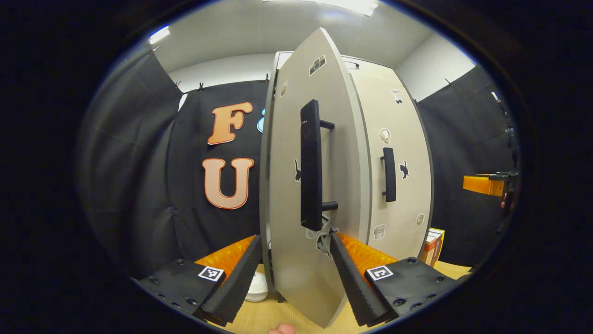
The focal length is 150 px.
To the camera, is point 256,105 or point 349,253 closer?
point 349,253

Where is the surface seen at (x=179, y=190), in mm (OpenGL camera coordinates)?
(-670, -140, -650)

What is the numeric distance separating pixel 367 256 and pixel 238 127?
899mm

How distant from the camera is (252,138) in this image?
32.10 inches

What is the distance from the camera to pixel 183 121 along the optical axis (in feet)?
2.300

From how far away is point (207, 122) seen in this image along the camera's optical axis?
77.6cm

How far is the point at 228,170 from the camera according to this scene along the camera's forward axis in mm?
768

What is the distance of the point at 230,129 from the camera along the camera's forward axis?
2.624 feet

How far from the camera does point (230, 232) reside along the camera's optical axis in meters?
0.747

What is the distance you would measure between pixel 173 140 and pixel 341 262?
978 mm

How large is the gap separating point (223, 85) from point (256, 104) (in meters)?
0.361

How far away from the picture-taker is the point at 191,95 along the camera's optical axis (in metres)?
0.763

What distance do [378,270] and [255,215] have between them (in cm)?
78.8

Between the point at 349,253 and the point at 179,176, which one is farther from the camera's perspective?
the point at 179,176

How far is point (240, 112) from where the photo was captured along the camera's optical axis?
2.708ft

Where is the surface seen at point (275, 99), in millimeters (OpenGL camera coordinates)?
(-57, 231, -382)

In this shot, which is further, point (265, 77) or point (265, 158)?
point (265, 77)
